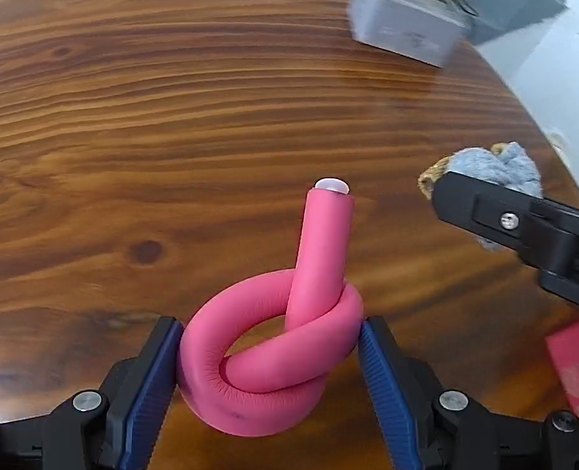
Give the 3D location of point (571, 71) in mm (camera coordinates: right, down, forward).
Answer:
(965, -539, 1002)

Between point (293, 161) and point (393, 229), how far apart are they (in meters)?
0.079

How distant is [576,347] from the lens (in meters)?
0.214

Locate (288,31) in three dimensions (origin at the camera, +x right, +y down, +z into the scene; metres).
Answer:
(0.000, -0.195, 0.341)

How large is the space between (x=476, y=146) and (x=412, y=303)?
18.5 cm

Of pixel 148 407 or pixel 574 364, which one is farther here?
pixel 574 364

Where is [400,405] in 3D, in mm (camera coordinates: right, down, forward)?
(25, 38, 79)

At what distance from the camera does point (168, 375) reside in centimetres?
10.0

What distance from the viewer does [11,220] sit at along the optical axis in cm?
18.7

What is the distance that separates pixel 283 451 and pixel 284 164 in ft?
0.566

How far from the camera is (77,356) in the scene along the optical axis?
16.5 centimetres

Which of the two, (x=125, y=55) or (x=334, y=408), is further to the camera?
(x=125, y=55)

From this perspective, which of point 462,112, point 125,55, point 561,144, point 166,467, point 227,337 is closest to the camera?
point 227,337

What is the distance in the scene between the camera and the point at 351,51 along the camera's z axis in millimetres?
350

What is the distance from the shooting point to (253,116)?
270 mm

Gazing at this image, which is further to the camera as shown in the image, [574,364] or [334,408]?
[574,364]

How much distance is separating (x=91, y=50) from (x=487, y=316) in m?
0.362

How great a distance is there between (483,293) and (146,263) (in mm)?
216

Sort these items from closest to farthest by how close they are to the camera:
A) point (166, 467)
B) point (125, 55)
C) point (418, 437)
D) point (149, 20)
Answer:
point (418, 437)
point (166, 467)
point (125, 55)
point (149, 20)

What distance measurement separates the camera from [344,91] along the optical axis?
31.2cm

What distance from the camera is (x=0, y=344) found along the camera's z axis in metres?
0.154

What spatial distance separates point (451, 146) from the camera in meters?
0.315

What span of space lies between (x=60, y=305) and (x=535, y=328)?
12.08 inches
